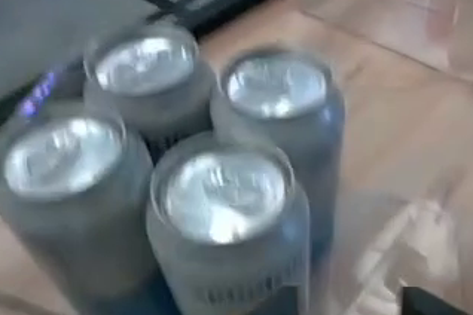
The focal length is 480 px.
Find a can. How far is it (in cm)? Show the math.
Position in the image: (229, 216)
Edges: (155, 250), (307, 204)
Span in pixels = √((307 - 155)² + (250 - 204)²) = 159 px
True span ≈ 6.0 cm
Distance from the camera = focal length × true span / span in pixels = 480 × 6.0 / 159 = 18.1 cm
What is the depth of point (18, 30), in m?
2.189
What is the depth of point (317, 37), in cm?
47.6
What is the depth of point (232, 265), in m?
0.174
